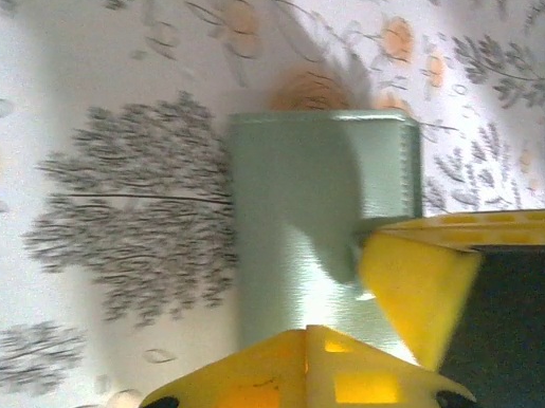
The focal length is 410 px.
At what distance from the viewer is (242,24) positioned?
12.4 centimetres

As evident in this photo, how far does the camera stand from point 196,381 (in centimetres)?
7.0

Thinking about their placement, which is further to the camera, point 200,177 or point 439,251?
point 200,177

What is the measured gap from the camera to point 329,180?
0.127m

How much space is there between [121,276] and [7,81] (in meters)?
0.053

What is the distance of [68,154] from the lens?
0.333ft

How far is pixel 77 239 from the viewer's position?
0.104 meters

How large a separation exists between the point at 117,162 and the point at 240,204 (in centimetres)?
3.6

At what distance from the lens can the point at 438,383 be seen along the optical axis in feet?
0.213

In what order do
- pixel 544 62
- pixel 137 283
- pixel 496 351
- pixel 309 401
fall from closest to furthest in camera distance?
pixel 309 401 → pixel 496 351 → pixel 137 283 → pixel 544 62

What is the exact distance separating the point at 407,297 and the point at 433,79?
0.112 meters

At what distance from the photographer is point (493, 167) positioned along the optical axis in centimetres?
21.1

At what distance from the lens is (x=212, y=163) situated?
0.401ft

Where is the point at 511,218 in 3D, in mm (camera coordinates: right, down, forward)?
(74, 4, 123)

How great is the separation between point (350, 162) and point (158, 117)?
59 mm

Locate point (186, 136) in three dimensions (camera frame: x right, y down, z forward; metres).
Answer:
(-0.024, -0.019, 0.118)

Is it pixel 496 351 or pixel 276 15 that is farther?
pixel 276 15

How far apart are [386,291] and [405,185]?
1.72 inches

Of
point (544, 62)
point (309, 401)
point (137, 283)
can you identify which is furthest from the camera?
point (544, 62)

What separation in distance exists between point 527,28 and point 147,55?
0.219 metres

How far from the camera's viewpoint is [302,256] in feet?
0.414

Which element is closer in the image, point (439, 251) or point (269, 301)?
point (439, 251)

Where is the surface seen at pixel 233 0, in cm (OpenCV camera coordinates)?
(-1.2, -6.1, 12.2)
